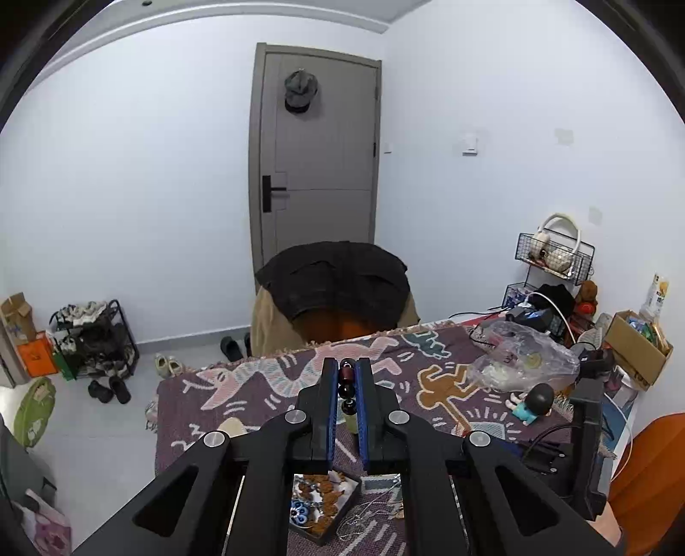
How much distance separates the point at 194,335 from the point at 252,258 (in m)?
0.73

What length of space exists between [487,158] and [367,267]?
759 mm

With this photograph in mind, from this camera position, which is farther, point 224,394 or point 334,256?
point 334,256

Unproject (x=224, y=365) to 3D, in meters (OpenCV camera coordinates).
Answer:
(-0.261, 0.149, 0.516)

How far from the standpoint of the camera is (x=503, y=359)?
1.717ft

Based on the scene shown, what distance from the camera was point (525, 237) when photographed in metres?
0.72

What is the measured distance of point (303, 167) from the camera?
1534 mm

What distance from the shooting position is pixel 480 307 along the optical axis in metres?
1.13

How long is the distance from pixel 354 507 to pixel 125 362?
5.968ft

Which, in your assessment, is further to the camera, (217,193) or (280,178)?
(280,178)

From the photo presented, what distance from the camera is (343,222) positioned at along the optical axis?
182.7 cm

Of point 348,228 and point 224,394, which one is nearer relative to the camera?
point 224,394

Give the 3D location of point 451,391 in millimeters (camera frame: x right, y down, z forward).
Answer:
(226, 199, 502)

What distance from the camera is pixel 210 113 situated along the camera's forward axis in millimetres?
1143

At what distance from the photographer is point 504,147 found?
815mm

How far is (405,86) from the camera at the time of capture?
1233 mm

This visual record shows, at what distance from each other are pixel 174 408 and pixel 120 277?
1.49m

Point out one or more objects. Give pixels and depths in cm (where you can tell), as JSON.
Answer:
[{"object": "grey door", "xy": [317, 171], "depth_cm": 158.5}, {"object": "black garment", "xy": [338, 278], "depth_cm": 81.2}, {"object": "thin silver chain", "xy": [373, 513]}, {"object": "black jewelry box", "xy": [338, 520], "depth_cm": 24.6}]
